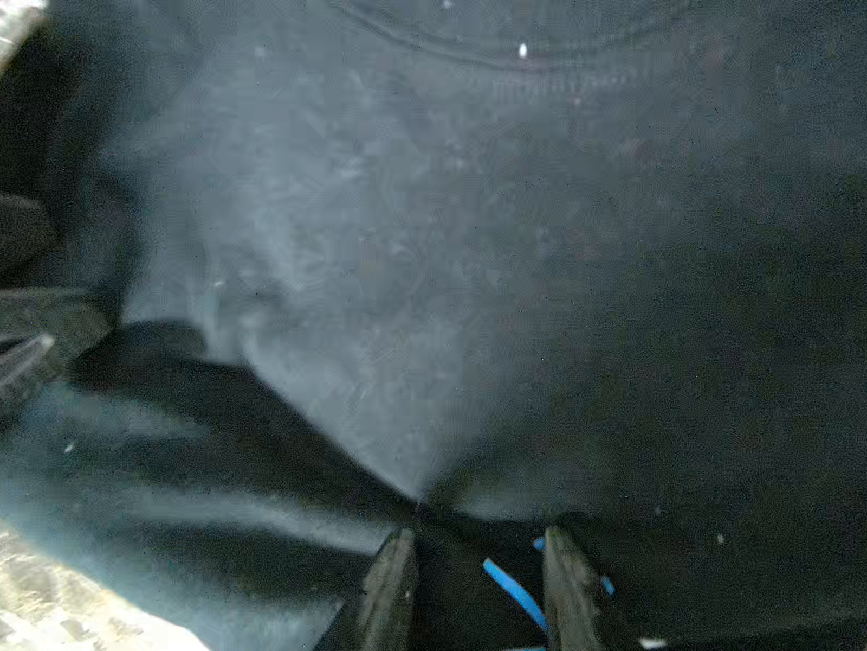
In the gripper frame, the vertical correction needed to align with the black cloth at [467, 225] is 0.07 m up.
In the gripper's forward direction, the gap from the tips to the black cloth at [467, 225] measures 0.04 m.
